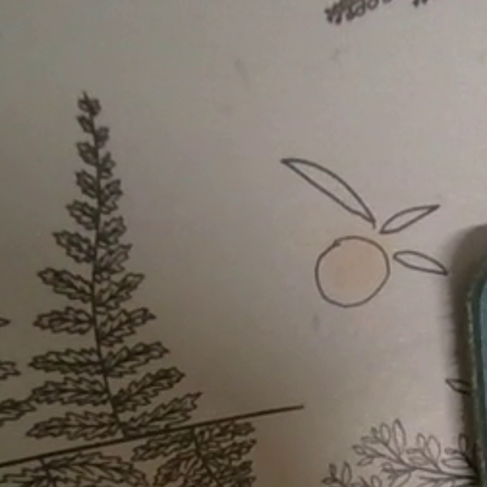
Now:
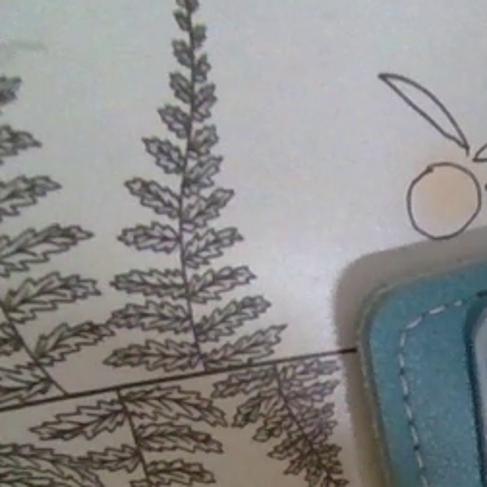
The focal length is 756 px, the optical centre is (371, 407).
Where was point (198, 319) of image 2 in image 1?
[115, 392]
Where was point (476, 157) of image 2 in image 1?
[382, 229]
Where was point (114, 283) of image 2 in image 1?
[33, 363]
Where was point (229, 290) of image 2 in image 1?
[143, 364]
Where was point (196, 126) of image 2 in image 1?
[104, 218]
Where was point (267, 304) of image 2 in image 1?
[181, 375]
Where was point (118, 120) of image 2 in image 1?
[28, 218]
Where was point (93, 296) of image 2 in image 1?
[13, 376]
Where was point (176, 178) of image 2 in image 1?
[87, 266]
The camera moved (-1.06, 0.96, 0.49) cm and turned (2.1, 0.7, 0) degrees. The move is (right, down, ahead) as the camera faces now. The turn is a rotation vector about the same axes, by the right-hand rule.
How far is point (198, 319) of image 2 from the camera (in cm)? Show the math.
In image 1: (115, 392)
Lens distortion: small
With the camera's turn undone = (115, 392) rotated by (-2.1, -0.7, 0) degrees = (105, 420)
Disparity in y = 420 - 319 = 101 px
Pixels from centre = 420 - 407 = 13 px
Depth = (focal length * move down - pixels from centre * move ahead) / disparity = (756 * 0.96 - 13 * 0.49) / 101 = (725.76 - 6.37) / 101 = 719.39 / 101 = 7.1 cm
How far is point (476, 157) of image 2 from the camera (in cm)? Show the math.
In image 1: (382, 229)
Lens distortion: small
With the camera's turn undone = (382, 229) rotated by (-2.1, -0.7, 0) degrees = (373, 258)
Disparity in x = 373 - 476 = -103 px
Pixels from centre = 373 - 371 = 2 px
Depth = (focal length * move right - pixels from centre * move ahead) / disparity = (756 * (-1.06) - 2 * 0.49) / (-103) = (-801.36 - 0.98) / (-103) = -802.34 / (-103) = 7.8 cm
